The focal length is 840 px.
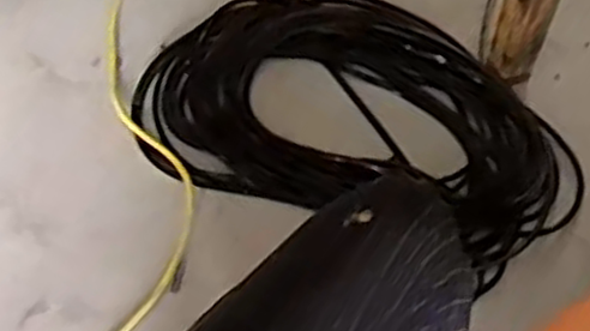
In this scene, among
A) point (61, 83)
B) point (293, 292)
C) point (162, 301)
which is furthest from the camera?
point (61, 83)

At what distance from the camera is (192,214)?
3.521ft

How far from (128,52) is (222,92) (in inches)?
6.00

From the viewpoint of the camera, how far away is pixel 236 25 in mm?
1130

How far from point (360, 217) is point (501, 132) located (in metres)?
0.532

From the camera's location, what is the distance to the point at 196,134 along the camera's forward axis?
3.696ft

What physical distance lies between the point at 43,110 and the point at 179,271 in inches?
11.21

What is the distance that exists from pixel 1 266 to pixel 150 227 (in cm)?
18.2

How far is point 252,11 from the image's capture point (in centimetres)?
112.8

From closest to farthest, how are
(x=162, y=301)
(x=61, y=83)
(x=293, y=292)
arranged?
(x=293, y=292), (x=162, y=301), (x=61, y=83)

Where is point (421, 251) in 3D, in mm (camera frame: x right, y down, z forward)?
(91, 62, 601)

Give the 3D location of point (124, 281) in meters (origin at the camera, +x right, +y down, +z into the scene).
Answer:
(-0.205, 0.140, 1.053)

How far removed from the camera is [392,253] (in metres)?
0.592

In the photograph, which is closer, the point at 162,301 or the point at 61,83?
the point at 162,301

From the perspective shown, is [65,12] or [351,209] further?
[65,12]

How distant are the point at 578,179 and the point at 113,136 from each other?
0.608 meters

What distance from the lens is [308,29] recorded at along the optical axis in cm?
113.4

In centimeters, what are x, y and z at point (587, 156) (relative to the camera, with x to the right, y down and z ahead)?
(38.7, -1.2, 108.0)

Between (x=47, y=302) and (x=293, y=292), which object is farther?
(x=47, y=302)

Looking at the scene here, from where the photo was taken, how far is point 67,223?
42.61 inches

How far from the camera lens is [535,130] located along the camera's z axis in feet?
3.541

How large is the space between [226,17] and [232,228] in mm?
290

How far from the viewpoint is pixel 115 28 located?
1187 mm
